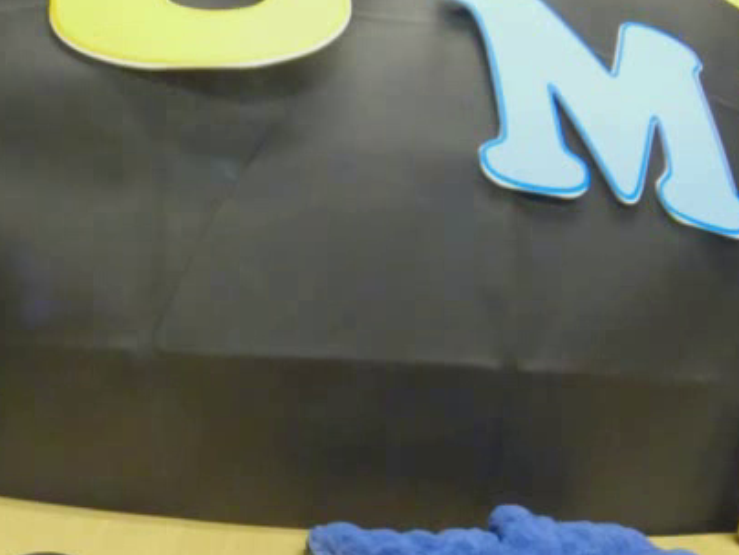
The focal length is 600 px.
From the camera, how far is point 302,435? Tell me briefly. Point 302,435 has a depth from the camera of 20.4 in.
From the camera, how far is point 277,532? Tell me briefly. Point 277,532 has a depth from the camera of 20.0 in.
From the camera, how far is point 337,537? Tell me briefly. Point 337,537 has a depth from the camera of 16.1 in.
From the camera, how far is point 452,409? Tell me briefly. Point 452,409 has a depth from the camera of 21.4 in.
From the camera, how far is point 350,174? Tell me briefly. Point 350,174 has a depth from the camera of 22.0 in.
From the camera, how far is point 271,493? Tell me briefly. Point 271,493 has a depth from the camera of 20.2 in.
